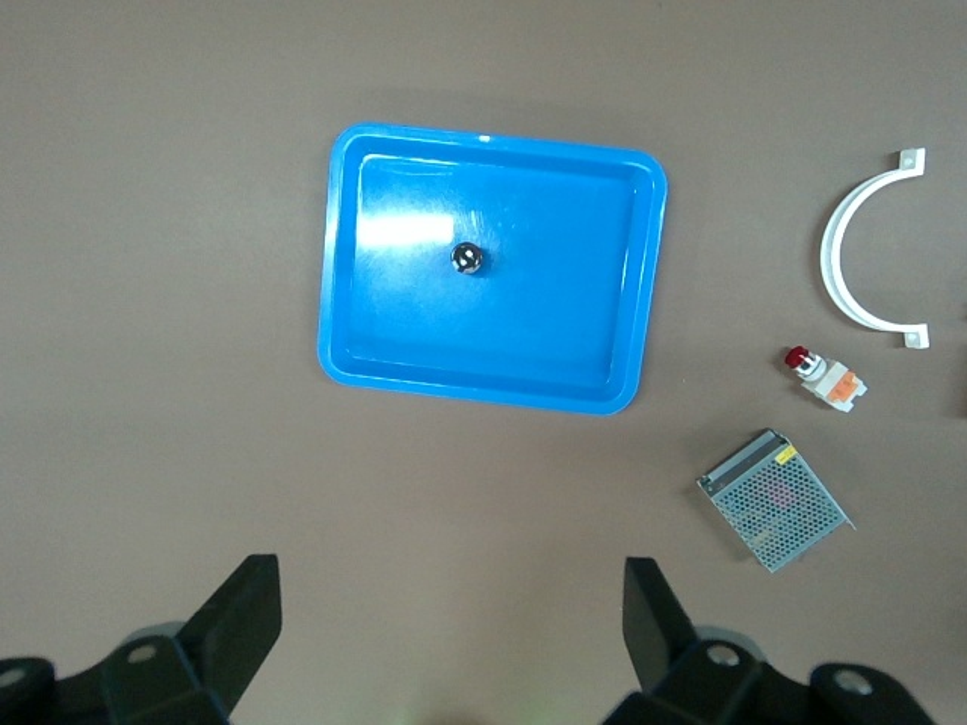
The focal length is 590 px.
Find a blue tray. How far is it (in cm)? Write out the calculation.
Position in the image: (345, 289)
Endpoints: (324, 250), (653, 287)
Span in pixels = √((653 − 324)² + (287 − 250)²) = 331 px
Actual span ≈ 33.4 cm
Distance = focal length × actual span ÷ span in pixels = 590 × 33.4 ÷ 331 = 59.5 cm
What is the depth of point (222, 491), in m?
0.665
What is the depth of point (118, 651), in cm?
10.5
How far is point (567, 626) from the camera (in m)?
0.678
